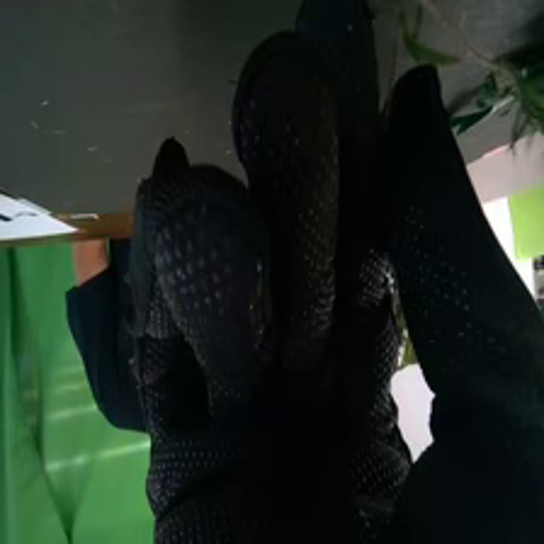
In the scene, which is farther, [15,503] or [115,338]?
[15,503]

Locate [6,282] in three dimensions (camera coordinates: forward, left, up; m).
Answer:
(1.087, 1.071, -0.029)

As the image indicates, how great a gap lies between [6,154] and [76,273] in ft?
2.082

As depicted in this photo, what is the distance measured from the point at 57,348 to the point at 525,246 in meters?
2.548

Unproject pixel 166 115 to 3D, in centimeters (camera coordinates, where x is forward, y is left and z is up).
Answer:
(15.3, 6.1, 4.9)

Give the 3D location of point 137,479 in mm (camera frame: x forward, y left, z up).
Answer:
(1248, 630, -540)

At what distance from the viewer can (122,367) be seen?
2.346ft

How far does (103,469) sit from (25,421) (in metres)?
0.308

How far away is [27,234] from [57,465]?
113.6 cm

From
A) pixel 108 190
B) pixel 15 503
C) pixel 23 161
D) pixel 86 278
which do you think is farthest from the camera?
pixel 15 503

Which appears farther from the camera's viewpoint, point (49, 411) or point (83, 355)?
point (49, 411)

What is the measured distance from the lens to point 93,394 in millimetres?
729

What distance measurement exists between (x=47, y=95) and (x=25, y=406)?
4.486 ft

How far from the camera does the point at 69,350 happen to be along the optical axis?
1154 millimetres

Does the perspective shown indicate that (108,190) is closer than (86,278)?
Yes

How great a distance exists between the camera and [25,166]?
0.178 meters

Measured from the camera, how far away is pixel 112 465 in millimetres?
1212

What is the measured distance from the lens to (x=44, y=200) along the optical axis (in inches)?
9.07

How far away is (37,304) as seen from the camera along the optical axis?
1.115 m

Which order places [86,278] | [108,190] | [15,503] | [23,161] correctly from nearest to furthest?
[23,161] → [108,190] → [86,278] → [15,503]

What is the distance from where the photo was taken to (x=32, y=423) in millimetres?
1104

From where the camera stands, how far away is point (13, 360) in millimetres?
1086

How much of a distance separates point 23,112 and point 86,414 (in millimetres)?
1309
